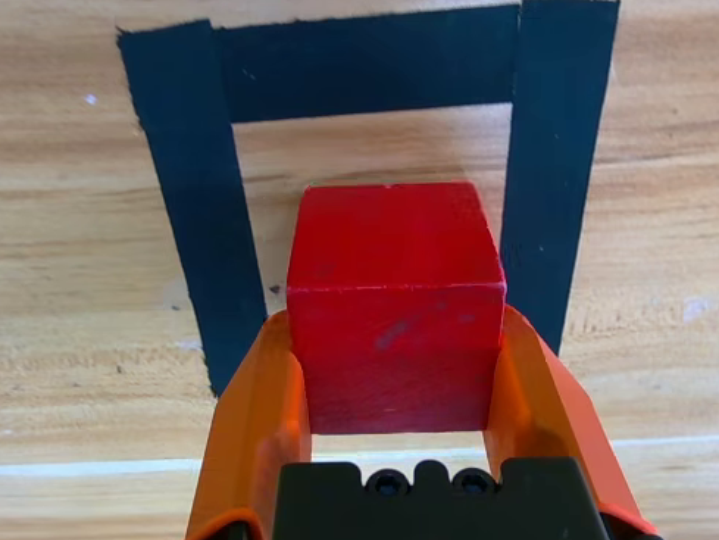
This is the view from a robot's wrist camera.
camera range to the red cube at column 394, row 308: 10.4 centimeters
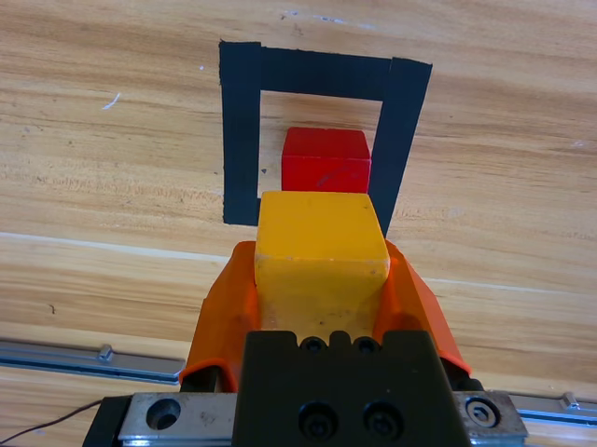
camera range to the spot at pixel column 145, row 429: 7.5 centimeters
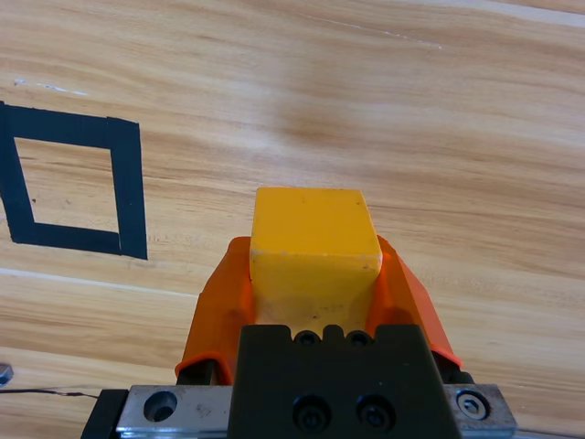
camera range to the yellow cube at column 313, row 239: 12.4 centimeters
